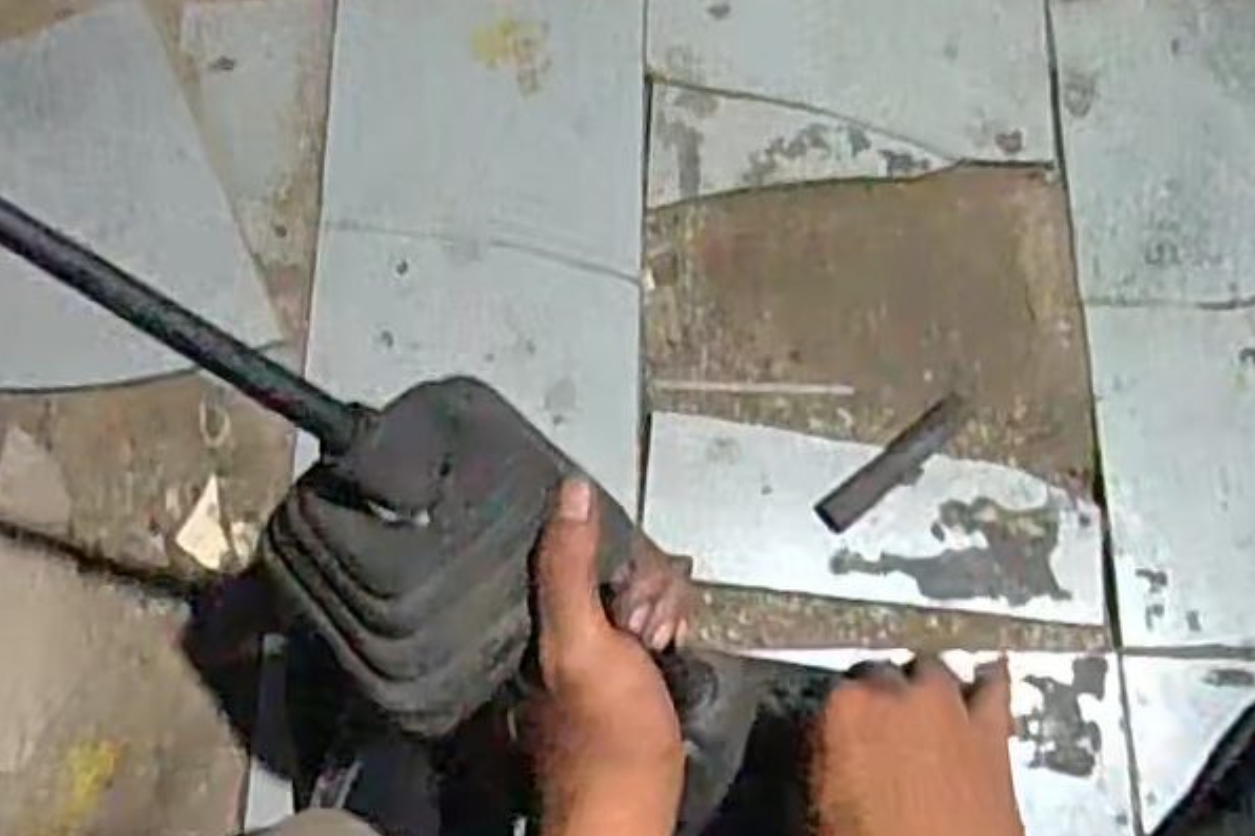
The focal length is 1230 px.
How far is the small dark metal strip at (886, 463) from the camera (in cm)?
67.8
